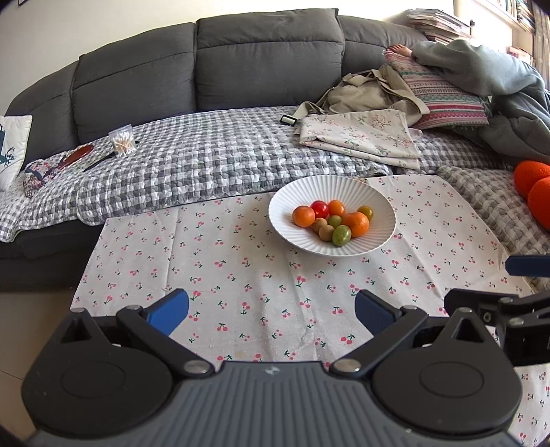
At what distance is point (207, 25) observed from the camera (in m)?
0.784

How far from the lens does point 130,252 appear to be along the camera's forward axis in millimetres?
419

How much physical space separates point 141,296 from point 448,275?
480 mm

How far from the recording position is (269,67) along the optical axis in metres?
0.802

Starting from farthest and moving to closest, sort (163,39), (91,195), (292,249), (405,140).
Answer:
(163,39)
(405,140)
(91,195)
(292,249)

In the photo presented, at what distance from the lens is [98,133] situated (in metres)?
0.832

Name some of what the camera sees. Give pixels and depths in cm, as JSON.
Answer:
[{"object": "grey sofa", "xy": [268, 62], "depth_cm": 79.7}, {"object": "beige bag", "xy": [364, 93], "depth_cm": 70.7}, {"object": "checked blanket", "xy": [206, 162], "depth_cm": 52.7}, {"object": "cotton-swab box", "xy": [123, 141], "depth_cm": 59.2}, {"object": "cherry-print cloth", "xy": [241, 275], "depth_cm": 37.3}, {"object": "green fruit", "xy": [341, 236], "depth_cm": 36.5}]

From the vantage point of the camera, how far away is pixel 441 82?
22.86 inches

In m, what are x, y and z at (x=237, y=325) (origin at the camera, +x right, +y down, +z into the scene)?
(-0.044, 0.122, 0.313)

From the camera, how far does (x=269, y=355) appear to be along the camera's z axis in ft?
0.913

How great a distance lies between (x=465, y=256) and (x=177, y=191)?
1.865 ft

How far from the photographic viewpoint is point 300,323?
1.012ft

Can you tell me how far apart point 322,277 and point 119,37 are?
1.329m

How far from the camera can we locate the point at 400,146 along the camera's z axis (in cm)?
56.2

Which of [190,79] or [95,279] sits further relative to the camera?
[190,79]

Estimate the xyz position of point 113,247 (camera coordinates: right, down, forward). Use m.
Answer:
(-0.309, 0.031, 0.431)

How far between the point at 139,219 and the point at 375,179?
508 mm

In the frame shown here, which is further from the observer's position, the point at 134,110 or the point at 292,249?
the point at 134,110
